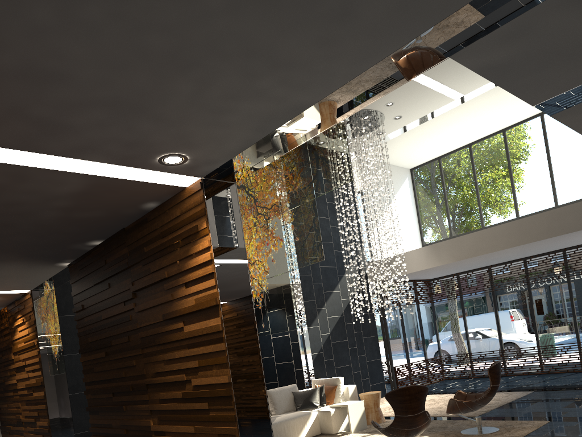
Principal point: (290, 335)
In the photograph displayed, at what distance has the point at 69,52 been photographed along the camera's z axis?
1979 millimetres

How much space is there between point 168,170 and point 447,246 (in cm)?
845

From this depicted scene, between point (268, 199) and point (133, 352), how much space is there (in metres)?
1.98

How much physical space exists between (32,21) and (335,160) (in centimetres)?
278

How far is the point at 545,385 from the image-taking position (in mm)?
9843

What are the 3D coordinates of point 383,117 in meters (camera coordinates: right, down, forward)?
(1.91, -4.53, 10.15)

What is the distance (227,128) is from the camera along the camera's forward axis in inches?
112

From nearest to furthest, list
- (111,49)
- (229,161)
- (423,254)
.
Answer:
1. (111,49)
2. (229,161)
3. (423,254)

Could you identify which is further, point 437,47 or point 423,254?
point 423,254

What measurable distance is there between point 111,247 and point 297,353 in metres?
5.81

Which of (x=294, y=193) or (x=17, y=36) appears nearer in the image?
(x=17, y=36)

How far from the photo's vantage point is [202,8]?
1841 mm

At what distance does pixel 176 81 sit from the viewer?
7.51 ft

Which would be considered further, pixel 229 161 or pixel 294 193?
pixel 294 193

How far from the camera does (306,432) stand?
7.76 m

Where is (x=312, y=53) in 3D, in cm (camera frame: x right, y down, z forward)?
(10, -129, 223)

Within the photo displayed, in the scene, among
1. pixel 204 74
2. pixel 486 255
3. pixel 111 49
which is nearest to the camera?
pixel 111 49

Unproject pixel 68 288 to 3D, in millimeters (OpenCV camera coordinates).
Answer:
(-3201, -692, 7050)

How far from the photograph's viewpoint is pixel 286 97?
2.59 metres

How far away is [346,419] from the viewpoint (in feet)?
26.3

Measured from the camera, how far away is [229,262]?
11.9 feet

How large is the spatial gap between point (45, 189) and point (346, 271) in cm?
743

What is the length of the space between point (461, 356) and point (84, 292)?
33.8 feet
